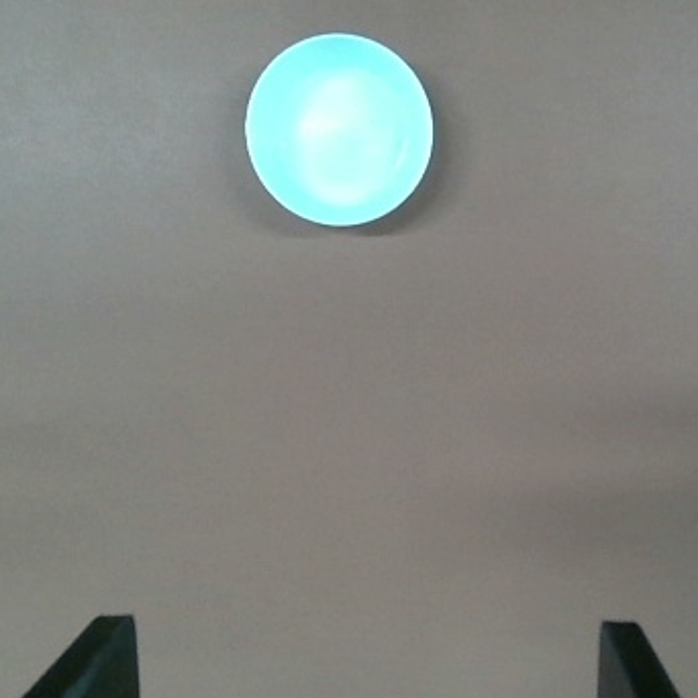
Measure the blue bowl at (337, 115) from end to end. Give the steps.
Real size ≈ 12.2 cm
Endpoints: (338, 33), (338, 225)
Size in pixels = 225 - 33 = 192 px
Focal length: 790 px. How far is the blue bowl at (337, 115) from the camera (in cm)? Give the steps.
Depth = focal length * real size / size in pixels = 790 * 12.2 / 192 = 50.2 cm
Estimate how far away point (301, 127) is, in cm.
54.0
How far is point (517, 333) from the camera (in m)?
0.575
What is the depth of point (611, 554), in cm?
60.6
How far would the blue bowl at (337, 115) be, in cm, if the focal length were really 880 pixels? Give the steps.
Depth = focal length * real size / size in pixels = 880 * 12.2 / 192 = 55.9 cm
